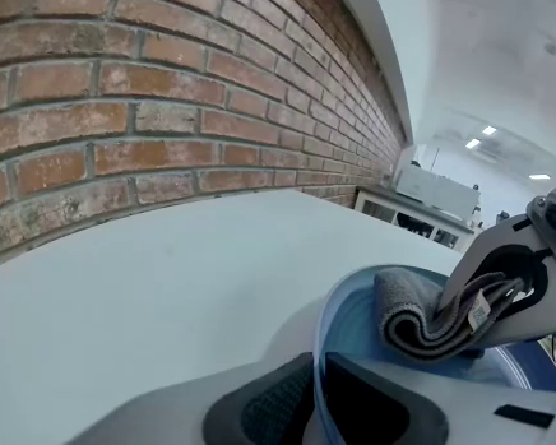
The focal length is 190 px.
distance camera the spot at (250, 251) 25cm
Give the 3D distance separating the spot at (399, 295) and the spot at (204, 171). 41cm
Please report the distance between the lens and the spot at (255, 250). 26cm
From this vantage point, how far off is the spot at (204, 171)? 41cm
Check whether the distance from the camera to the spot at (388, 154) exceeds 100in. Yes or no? no
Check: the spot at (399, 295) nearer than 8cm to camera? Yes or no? no
